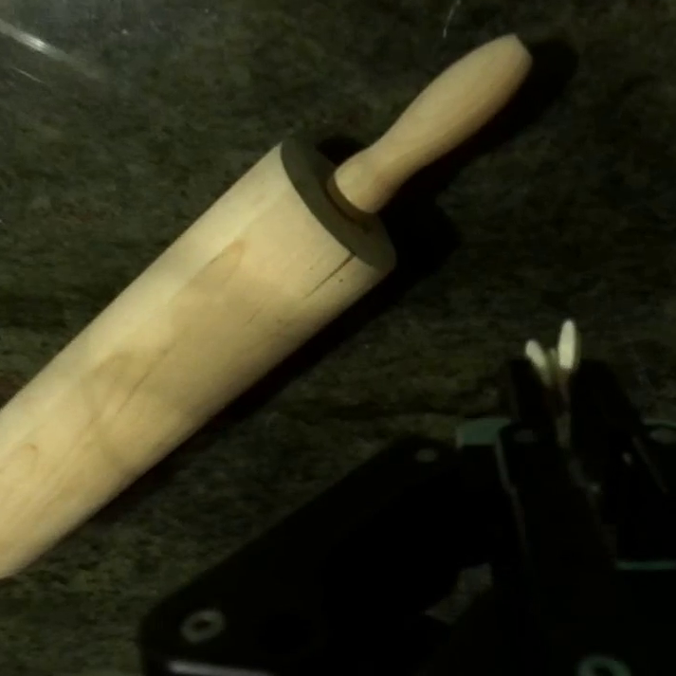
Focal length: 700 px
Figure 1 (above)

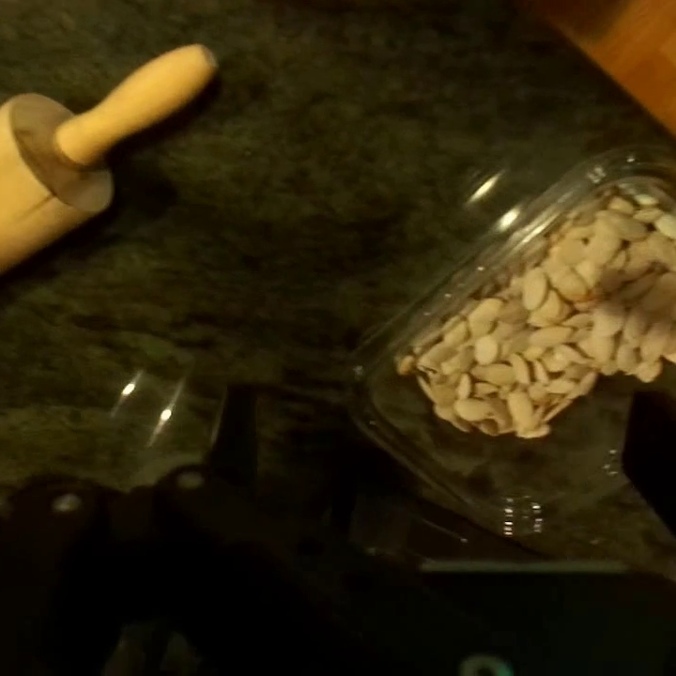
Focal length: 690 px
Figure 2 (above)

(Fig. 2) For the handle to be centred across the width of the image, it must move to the right.
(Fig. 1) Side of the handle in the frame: right.
